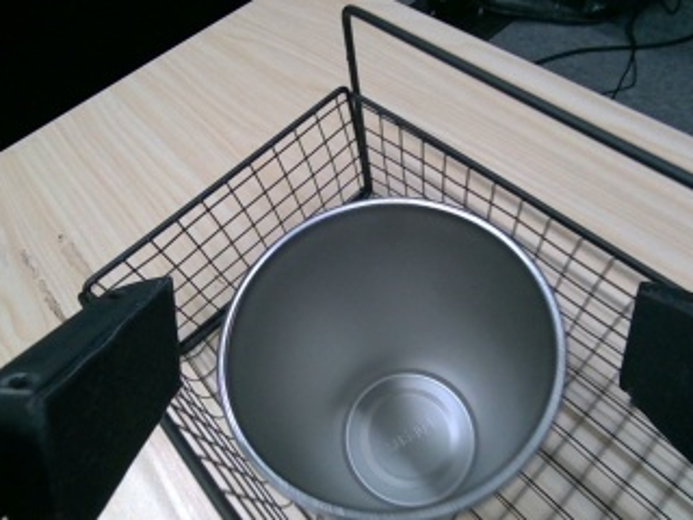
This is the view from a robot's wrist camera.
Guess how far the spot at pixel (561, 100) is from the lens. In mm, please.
Approximately 305 mm.

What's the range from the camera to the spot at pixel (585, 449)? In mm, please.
Approximately 195 mm.

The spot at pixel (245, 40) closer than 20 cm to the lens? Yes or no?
No.

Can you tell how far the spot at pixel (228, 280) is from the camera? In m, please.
Approximately 0.265 m.

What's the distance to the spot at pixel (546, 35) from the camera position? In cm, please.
Approximately 134.2 cm.

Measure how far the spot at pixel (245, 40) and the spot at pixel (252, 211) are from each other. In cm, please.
Approximately 18.0 cm.

